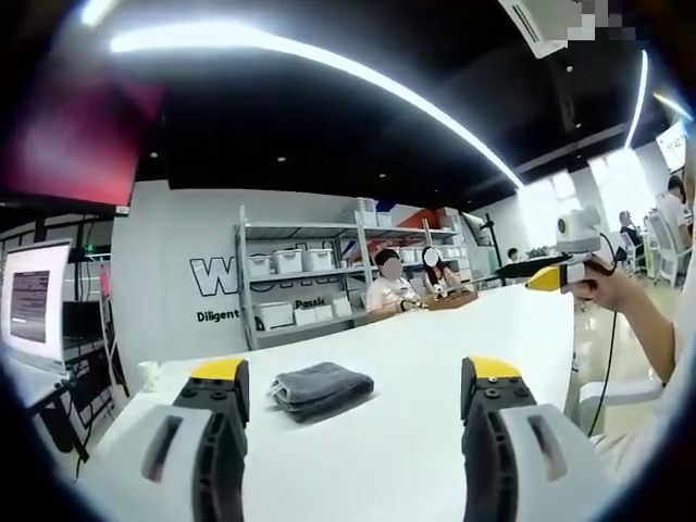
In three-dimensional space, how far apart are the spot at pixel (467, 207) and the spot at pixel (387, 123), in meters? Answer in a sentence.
I'd say 4.17 m.
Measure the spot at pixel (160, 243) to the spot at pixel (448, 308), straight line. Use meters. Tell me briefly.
Around 2.99 m, point to point.
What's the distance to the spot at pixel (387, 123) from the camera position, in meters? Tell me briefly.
Around 2.56 m.
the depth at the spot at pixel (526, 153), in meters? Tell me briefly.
About 3.41 m.
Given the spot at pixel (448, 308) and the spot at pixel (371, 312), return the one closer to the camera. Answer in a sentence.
The closer one is the spot at pixel (448, 308).
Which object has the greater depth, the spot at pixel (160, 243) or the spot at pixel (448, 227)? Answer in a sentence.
It would be the spot at pixel (448, 227).
